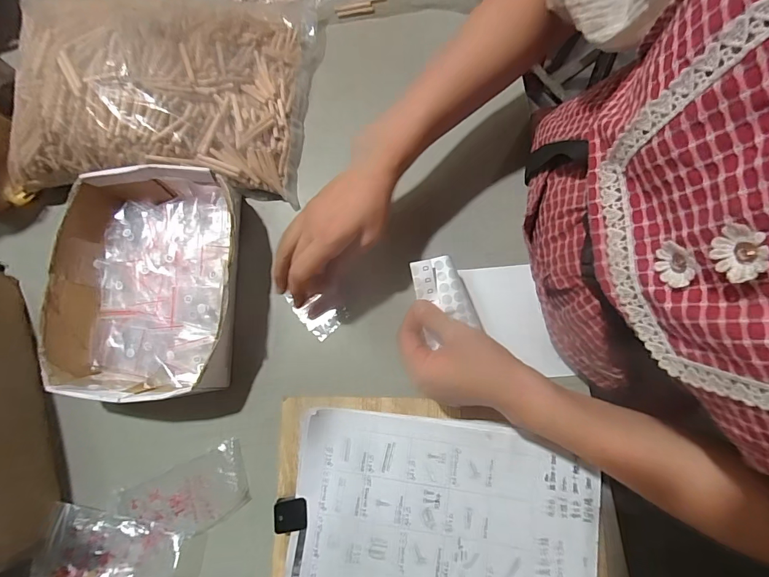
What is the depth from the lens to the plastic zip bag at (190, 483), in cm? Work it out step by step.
Edge pixels: (113, 509), (240, 447)
Actual size across the view ≈ 14.4 cm
Size in the image = √((240 - 113)² + (509 - 447)²) = 141 px
Focal length ≈ 390 px
Depth = focal length × actual size / size in the image = 390 × 14.4 / 141 = 39.8 cm
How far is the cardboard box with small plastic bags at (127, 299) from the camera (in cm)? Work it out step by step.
Edge pixels: (142, 165), (142, 402)
Actual size across the view ≈ 25.7 cm
Size in the image = 402 - 165 = 237 px
Depth = focal length × actual size / size in the image = 390 × 25.7 / 237 = 42.3 cm
